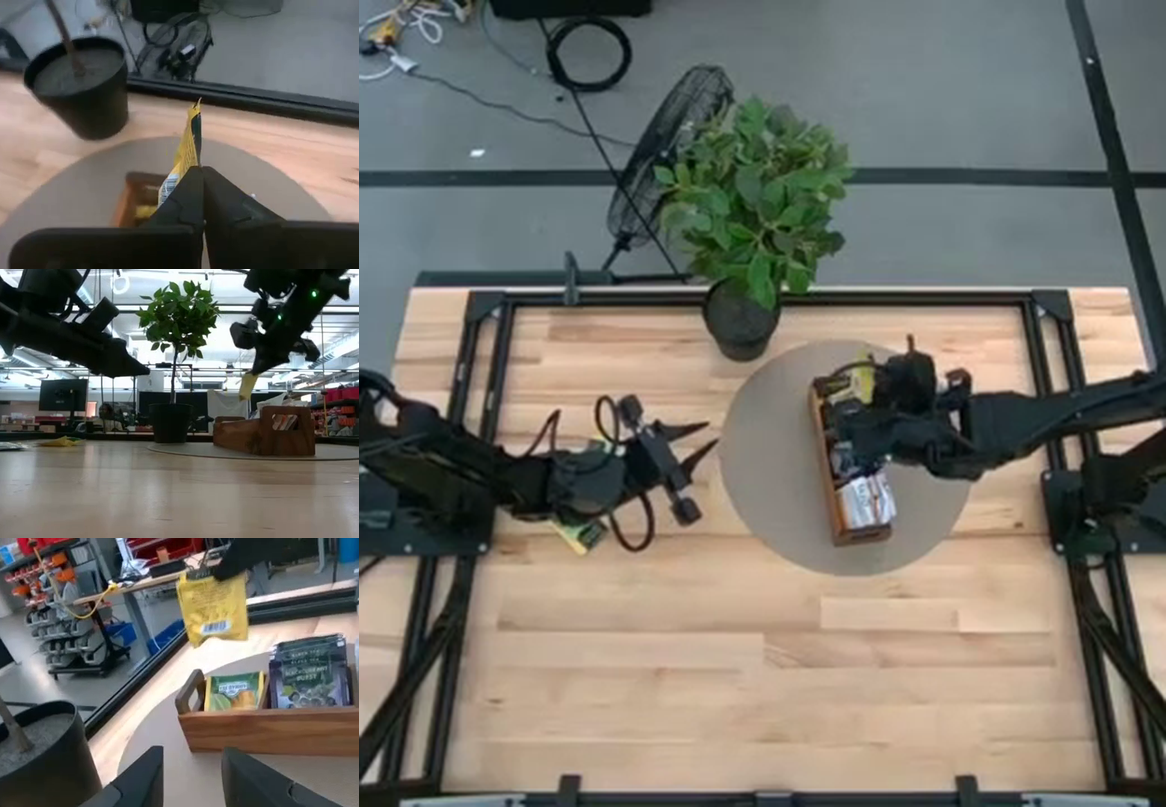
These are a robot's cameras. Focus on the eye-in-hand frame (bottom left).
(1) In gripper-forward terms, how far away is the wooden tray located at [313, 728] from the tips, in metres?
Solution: about 0.137 metres
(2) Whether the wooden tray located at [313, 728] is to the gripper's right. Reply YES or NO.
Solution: YES
